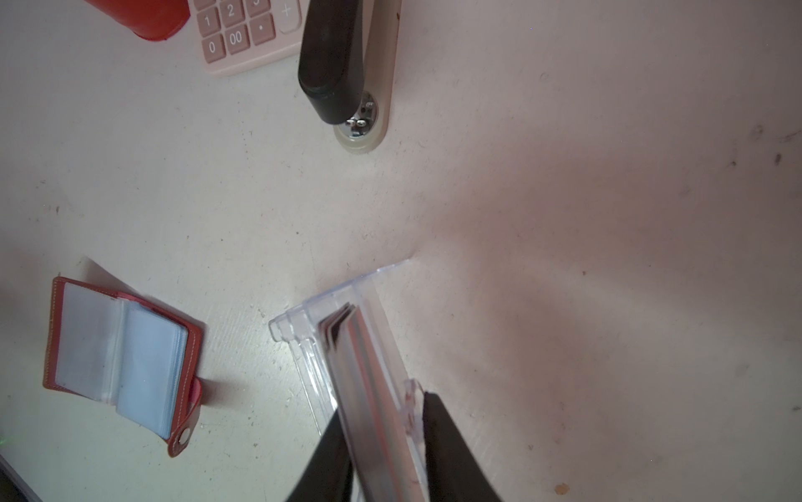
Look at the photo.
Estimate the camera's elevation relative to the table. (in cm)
18.3
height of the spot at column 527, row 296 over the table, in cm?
0.0
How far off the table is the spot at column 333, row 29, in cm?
5.8
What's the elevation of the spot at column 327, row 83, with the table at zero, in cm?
6.0
